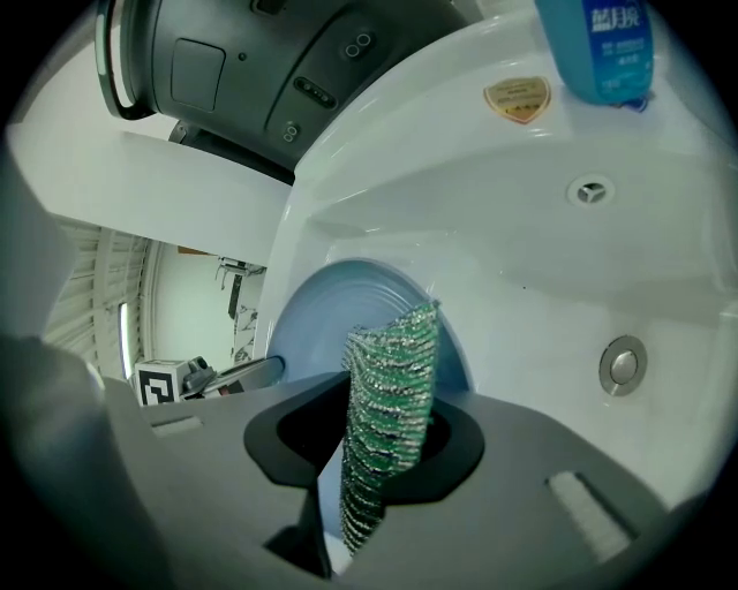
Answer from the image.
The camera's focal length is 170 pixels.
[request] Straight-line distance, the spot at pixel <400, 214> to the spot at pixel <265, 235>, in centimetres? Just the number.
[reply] 41.5
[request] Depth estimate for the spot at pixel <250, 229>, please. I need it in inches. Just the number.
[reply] 15.3
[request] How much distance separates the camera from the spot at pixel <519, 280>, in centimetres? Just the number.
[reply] 12.9
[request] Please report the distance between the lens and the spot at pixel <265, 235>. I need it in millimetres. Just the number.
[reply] 415
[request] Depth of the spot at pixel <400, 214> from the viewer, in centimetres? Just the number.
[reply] 14.5
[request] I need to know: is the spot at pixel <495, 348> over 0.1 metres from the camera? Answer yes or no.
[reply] yes
